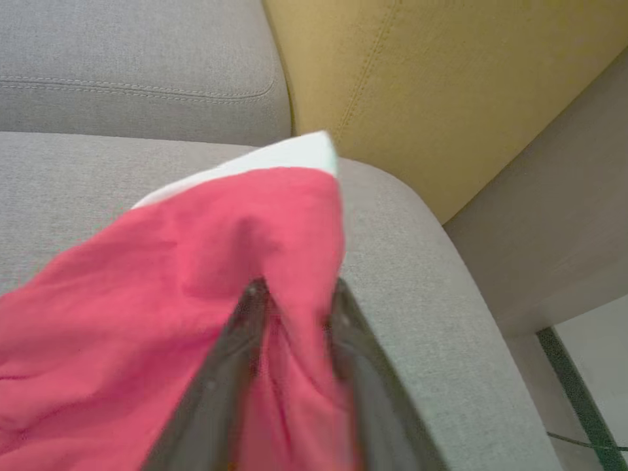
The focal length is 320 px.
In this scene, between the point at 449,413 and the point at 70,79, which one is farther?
the point at 70,79

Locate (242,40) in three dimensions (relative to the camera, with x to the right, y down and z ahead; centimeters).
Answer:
(-9.3, -25.1, 42.8)

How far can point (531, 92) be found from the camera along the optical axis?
37.2 centimetres

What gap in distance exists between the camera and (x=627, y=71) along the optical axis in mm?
374

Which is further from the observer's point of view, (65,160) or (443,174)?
(443,174)

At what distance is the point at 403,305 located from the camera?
222mm

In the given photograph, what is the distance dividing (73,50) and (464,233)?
600 mm

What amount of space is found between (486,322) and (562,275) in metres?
0.298

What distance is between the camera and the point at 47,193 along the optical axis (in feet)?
0.619

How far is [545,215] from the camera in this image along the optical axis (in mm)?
467

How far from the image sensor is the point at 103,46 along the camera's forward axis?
33.2 cm

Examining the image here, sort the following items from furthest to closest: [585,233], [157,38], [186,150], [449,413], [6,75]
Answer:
[585,233] → [157,38] → [6,75] → [186,150] → [449,413]

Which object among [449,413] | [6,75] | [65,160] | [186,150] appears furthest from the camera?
[6,75]

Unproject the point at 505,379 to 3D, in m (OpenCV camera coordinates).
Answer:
(0.131, 0.099, 0.220)

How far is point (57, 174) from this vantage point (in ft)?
0.664

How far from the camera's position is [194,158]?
0.258m

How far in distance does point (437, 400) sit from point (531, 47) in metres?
0.338

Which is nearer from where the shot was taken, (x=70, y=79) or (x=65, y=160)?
(x=65, y=160)

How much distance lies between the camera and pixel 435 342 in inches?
8.37

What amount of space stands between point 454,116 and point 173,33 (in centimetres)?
33.6

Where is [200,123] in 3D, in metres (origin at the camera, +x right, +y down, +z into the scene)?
(-0.129, -0.126, 0.366)

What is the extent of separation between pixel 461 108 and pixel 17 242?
407mm

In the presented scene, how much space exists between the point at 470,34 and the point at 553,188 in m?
0.264
